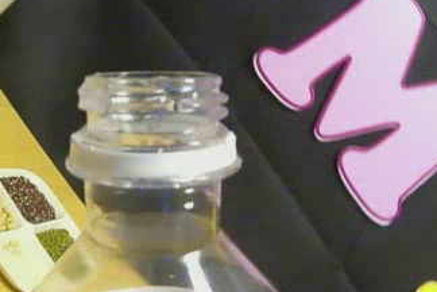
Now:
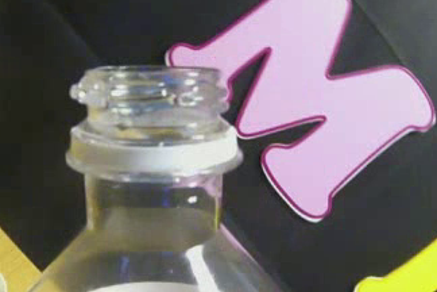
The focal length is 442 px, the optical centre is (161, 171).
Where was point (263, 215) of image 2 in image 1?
[337, 216]
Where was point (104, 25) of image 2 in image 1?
[196, 26]
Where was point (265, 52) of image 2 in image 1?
[345, 59]
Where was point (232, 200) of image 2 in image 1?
[307, 201]
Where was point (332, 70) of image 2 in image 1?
[406, 80]
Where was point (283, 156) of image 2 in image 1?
[358, 159]
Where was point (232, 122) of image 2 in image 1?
[314, 123]
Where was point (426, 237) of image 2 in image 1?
out of view
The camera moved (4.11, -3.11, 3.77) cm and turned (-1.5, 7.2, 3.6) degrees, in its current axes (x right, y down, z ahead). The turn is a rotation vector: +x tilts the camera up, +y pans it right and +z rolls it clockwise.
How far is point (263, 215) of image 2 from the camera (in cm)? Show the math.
Same point in image 1: (337, 216)
Lens distortion: too large to triangulate
Estimated depth ≈ 64.1 cm
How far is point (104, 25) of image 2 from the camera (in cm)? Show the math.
Same point in image 1: (196, 26)
Lens distortion: too large to triangulate
Estimated depth ≈ 59.9 cm
